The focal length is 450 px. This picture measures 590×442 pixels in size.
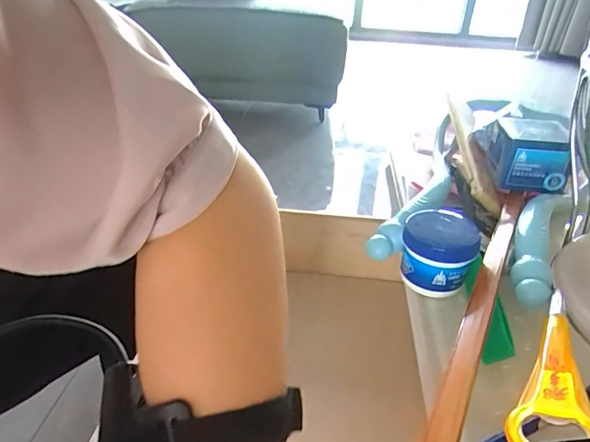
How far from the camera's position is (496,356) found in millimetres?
254

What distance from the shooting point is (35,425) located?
68.2cm

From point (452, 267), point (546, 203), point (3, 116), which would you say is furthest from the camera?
point (546, 203)

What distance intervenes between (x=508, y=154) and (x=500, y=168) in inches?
0.60

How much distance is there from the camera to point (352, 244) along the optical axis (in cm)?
62.3

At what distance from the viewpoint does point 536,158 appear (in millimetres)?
367

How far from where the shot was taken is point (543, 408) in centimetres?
20.5

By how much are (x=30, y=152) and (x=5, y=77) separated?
0.027 metres

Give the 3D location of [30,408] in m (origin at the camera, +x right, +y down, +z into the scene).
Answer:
(-0.402, 0.286, 0.687)

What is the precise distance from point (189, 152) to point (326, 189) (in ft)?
4.406

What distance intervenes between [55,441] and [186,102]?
0.703 m

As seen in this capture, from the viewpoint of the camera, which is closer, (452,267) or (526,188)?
(452,267)

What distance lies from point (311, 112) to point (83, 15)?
1.890 meters

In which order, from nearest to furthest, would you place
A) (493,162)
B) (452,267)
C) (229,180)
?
(229,180)
(452,267)
(493,162)

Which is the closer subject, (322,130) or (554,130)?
(554,130)

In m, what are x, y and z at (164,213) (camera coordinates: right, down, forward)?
(-0.058, -0.003, 0.202)

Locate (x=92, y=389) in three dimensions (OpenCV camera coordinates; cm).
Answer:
(-31.5, 26.2, 70.2)

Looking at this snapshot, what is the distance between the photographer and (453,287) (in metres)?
0.313

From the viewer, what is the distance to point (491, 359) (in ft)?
0.839

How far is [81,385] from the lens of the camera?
0.704m

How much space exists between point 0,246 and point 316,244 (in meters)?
0.469

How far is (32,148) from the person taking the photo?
169 mm
